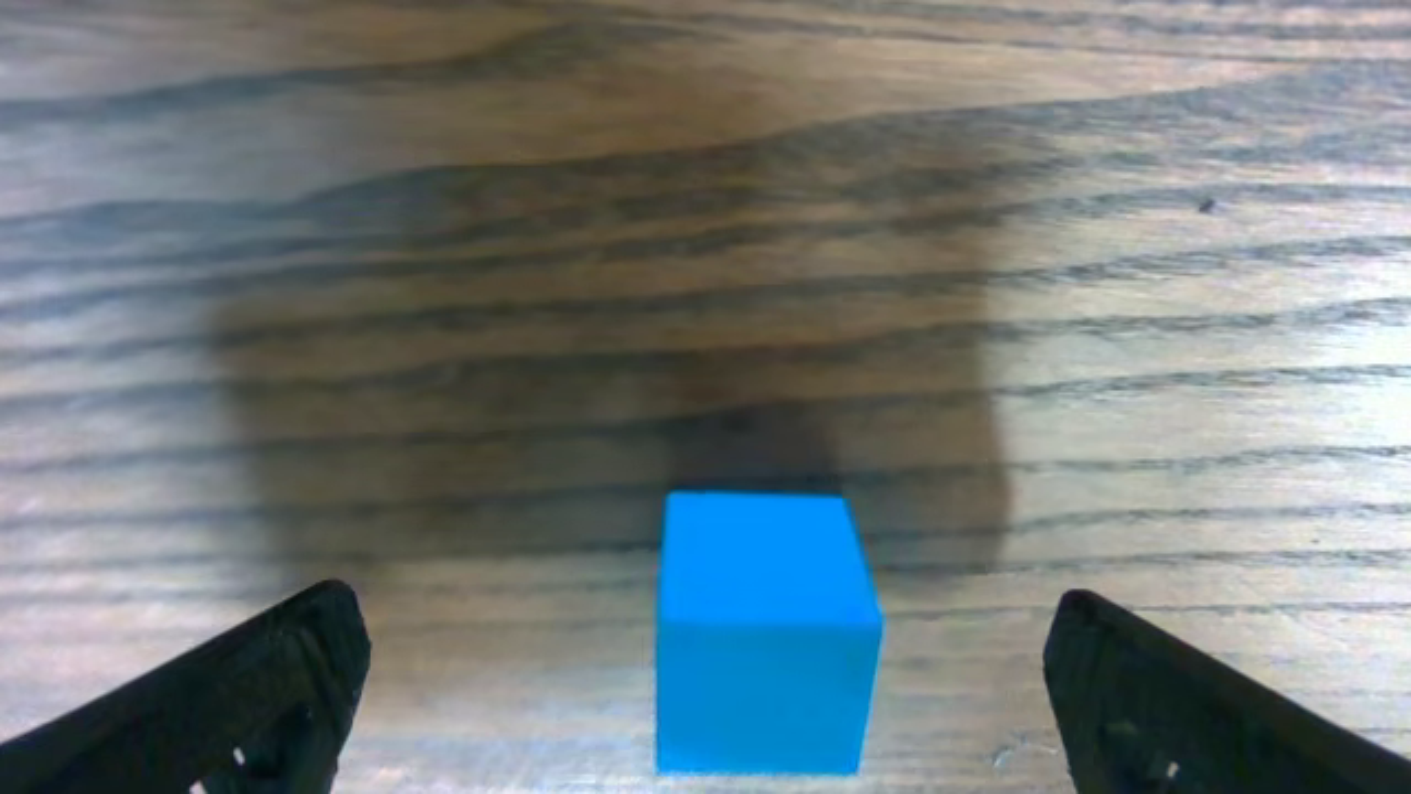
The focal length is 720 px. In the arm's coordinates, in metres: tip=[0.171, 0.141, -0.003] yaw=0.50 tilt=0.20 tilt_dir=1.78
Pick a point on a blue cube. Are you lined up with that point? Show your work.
Blue cube: pixel (766, 607)
Where the gripper would land: (709, 618)
Error right in the image ~ 0.007 m
Error up in the image ~ 0.013 m
Image right, in the arm's axes = (cos(yaw), sin(yaw)) = (cos(0.50), sin(0.50)) = (0.878, 0.479)
Image up, in the arm's axes = (-sin(yaw), cos(yaw)) = (-0.479, 0.878)
Move = error right * image right + error up * image up = 0.007 * (0.878, 0.479) + 0.013 * (-0.479, 0.878) = (0.000, 0.015) m
New position = tip + move = (0.171, 0.141) + (0.000, 0.015) = (0.171, 0.156) m
Length of the move = sqrt(0.000**2 + 0.015**2) = 0.015 m
Lined up (within 0.02 m)? 0.015 < 0.02, so yes
